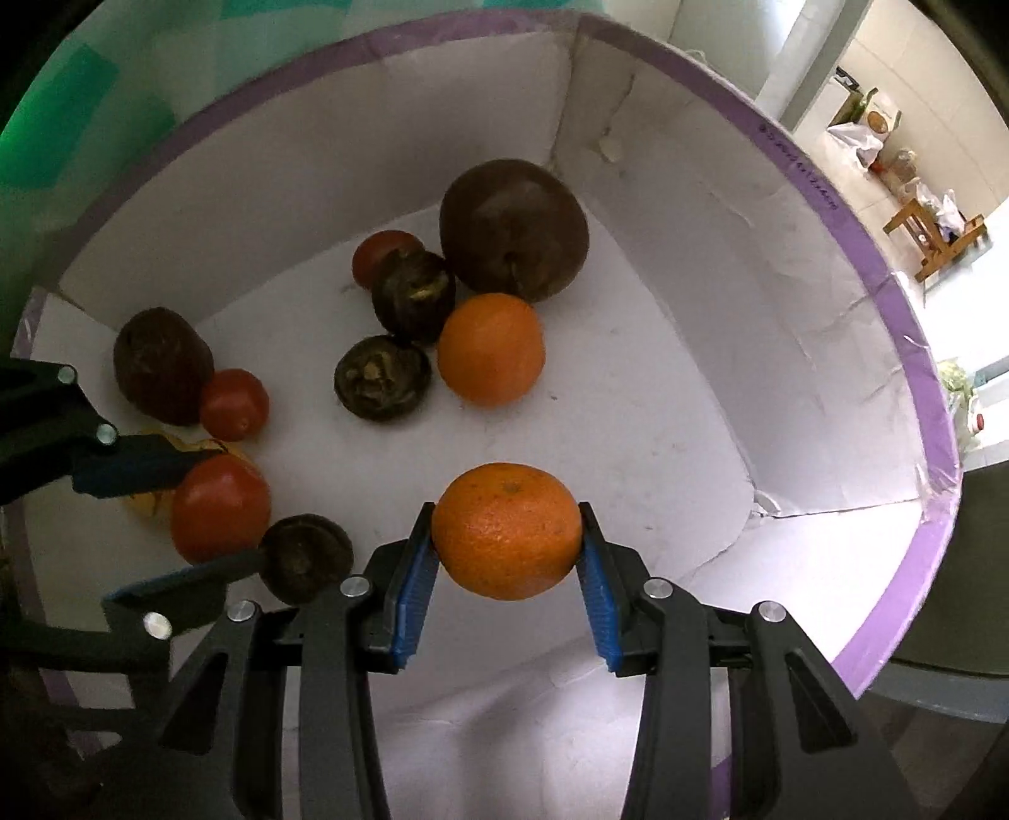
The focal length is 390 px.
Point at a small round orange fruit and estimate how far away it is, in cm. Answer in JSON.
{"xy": [506, 525], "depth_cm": 9.3}
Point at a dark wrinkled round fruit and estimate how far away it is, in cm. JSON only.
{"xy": [513, 226], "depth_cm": 13.7}
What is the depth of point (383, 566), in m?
0.088
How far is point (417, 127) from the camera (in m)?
0.145
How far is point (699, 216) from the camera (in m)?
0.138
